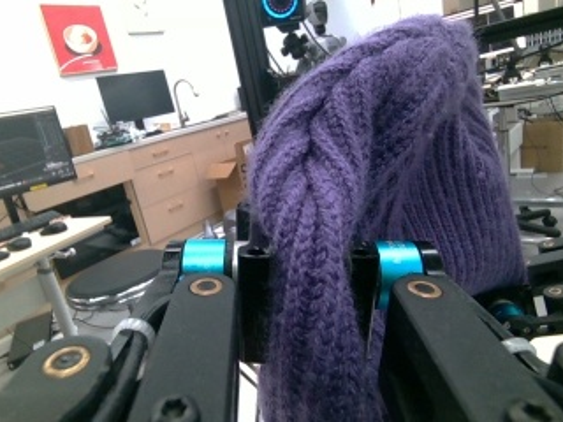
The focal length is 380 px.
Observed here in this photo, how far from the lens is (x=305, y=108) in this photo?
90mm

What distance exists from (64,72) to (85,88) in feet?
0.578

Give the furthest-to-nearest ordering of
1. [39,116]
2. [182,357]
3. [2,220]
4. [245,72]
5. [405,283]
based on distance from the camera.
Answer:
[2,220]
[39,116]
[245,72]
[405,283]
[182,357]

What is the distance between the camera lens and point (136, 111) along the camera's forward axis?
9.888 feet

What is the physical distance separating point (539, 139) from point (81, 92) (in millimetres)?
3424

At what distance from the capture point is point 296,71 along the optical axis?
1156mm

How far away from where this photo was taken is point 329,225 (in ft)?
0.266

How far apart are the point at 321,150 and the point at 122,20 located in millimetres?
3607

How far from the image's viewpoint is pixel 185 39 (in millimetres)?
3445

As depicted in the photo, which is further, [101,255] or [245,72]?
[101,255]

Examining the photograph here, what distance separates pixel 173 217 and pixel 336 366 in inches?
114.34

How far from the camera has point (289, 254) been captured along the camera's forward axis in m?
0.082

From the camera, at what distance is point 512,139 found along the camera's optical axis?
2738 mm

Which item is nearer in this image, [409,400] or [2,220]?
[409,400]

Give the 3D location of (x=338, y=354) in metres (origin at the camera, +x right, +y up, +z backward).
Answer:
(0.011, -0.028, -0.076)

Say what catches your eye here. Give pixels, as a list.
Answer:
- cable-knit fabric (322,291)

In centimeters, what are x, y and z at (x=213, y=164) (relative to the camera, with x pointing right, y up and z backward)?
(-56.8, 38.8, -315.5)

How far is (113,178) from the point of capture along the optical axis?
8.037ft
